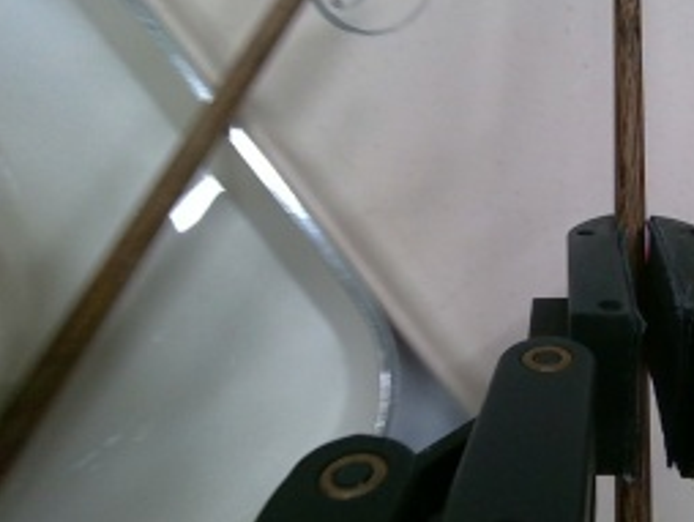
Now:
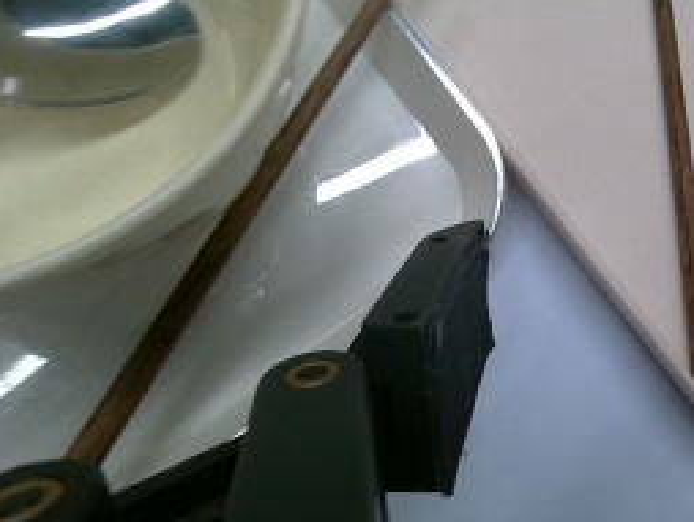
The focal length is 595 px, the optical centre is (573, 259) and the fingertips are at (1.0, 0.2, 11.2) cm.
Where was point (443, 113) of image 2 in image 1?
[318, 272]
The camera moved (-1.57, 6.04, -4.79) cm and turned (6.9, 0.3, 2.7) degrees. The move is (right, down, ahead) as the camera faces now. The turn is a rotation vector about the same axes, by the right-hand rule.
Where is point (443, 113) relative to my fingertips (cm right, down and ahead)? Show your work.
Match in image 1: (318, 272)
Lens distortion: small
With the camera's turn undone = (318, 272) rotated by (-6.9, -0.3, -2.7) degrees = (314, 357)
Parallax in y = 357 - 113 = 244 px
Pixels from centre = 357 - 259 = 98 px
Depth = (focal length * move down - pixels from centre * move ahead) / parallax = (595 * 6.04 - 98 * (-4.79)) / 244 = (3593.8 - (-469.42)) / 244 = 4063.22 / 244 = 16.7 cm
Right of the camera = (x - centre x) * depth / focal length = (443 - 573) * 16.7 / 595 = -3.6 cm
Down from the camera = (y - centre y) * depth / focal length = (113 - 259) * 16.7 / 595 = -4.1 cm
Offset = (right, down, depth) - fingertips = (-3.6, -4.1, 16.7) - (1.0, 0.2, 11.2) = (-4.6, -4.3, 5.5) cm
Between the fingers? no
